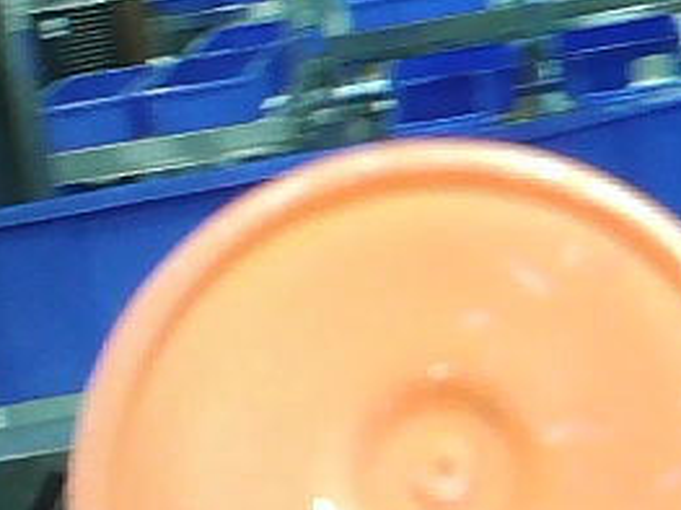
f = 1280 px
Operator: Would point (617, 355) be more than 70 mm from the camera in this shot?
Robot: yes
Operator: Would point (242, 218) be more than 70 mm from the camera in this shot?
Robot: yes
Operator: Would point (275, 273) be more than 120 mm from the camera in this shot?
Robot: no
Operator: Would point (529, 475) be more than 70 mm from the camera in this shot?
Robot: yes
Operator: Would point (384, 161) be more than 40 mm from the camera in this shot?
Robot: yes
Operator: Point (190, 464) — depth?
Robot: Maybe 0.088 m.
